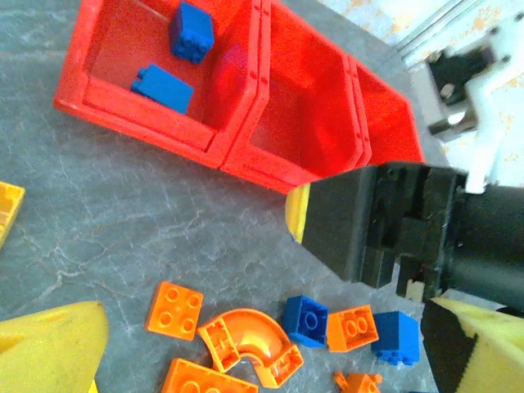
If this photo were mirrored left-to-right, would the orange square brick at (173, 309) then appear to the right of the blue brick at (307, 320)?
[A] no
[B] yes
B
If the blue brick at (307, 320) were shoved sideways into the orange square brick at (173, 309), which side of the blue brick at (307, 320) would take the hit, right or left, as the camera sees it?
[A] right
[B] left
B
